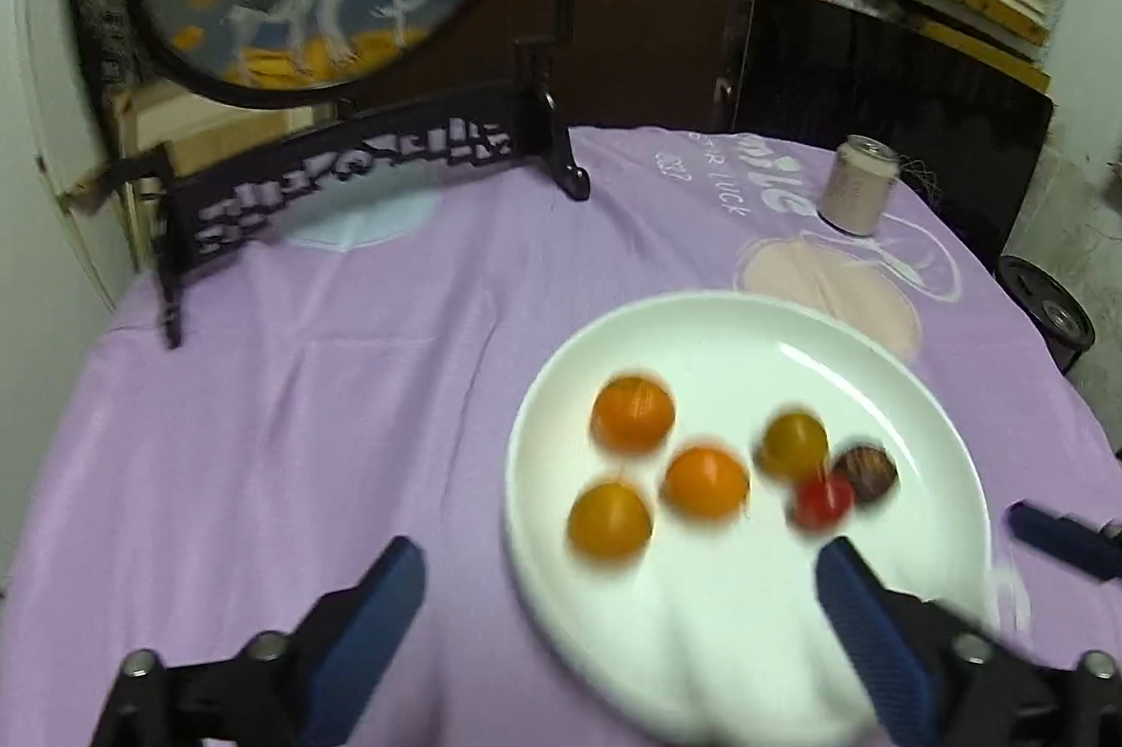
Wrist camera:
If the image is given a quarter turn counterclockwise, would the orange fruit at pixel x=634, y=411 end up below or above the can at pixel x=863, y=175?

below

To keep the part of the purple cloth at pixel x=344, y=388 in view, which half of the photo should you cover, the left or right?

right

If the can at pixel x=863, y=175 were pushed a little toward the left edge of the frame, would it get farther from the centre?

no

